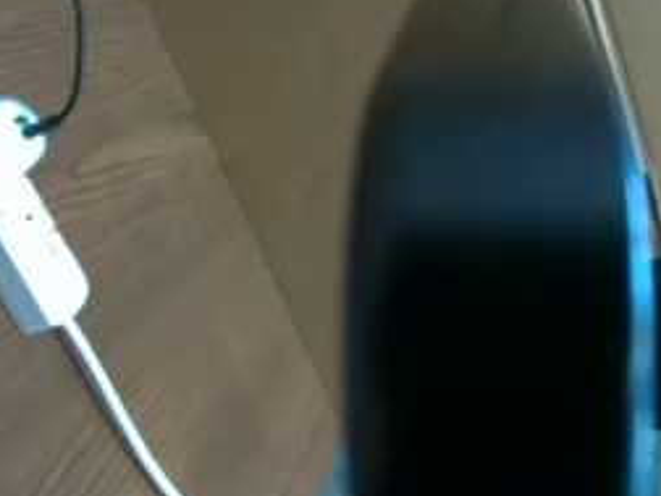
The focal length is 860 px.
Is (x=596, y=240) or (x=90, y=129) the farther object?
(x=90, y=129)

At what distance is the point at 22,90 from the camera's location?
0.707 metres

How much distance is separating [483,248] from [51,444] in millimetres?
607

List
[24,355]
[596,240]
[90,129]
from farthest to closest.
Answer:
[90,129]
[24,355]
[596,240]

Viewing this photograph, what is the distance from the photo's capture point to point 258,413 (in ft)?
2.899

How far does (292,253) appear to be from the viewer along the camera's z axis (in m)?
1.020

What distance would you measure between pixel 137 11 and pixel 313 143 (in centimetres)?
21.8

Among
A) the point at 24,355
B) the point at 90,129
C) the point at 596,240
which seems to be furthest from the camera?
the point at 90,129

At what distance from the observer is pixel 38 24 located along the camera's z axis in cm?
75.5

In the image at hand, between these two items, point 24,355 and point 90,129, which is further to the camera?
point 90,129

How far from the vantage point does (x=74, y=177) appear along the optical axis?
73.6cm

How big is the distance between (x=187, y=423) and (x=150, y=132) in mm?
286

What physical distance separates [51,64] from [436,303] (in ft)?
2.484

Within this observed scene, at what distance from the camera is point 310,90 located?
946 mm

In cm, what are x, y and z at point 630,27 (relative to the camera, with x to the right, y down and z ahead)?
(30.6, -22.6, 83.6)

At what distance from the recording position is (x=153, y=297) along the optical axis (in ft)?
2.558

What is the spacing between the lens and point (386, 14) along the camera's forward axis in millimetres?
897

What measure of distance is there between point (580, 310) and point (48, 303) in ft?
1.988

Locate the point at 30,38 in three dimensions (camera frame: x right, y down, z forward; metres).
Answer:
(-0.232, -0.166, 0.742)

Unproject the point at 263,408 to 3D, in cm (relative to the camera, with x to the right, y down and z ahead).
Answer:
(-6.4, 16.4, 89.9)

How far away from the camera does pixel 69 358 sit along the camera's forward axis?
654mm

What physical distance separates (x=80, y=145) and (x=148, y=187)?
0.287ft
